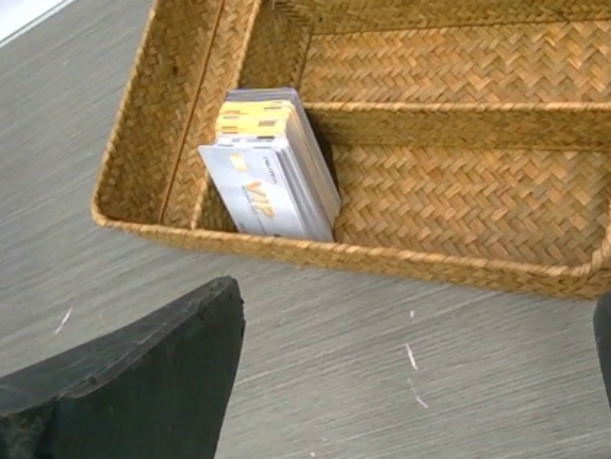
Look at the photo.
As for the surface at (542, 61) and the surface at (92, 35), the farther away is the surface at (92, 35).
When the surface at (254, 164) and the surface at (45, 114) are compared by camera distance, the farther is the surface at (45, 114).
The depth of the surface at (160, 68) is 19.5 inches.
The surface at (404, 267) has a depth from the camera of 13.1 inches.
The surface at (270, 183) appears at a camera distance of 14.6 inches.
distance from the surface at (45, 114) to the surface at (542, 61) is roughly 18.8 inches
